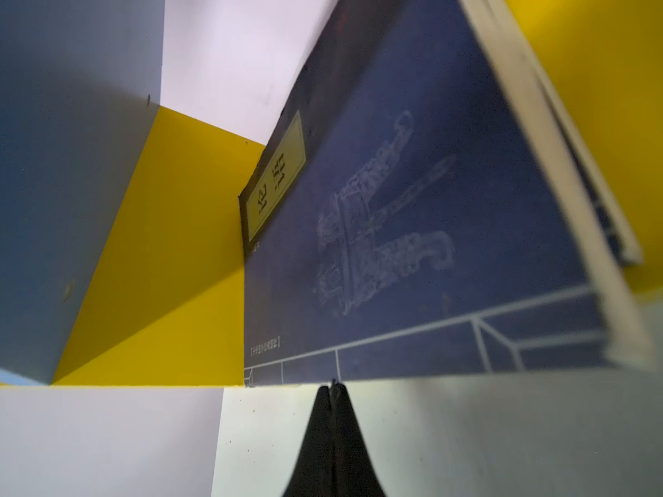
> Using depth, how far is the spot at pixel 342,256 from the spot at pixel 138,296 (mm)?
141 mm
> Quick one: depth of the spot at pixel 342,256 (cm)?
10.6 cm
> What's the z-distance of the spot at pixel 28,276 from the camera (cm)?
10.4 cm
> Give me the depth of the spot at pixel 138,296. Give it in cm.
17.0 cm
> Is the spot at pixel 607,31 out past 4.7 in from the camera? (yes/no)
No
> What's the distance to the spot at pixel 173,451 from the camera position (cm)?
38.9 cm
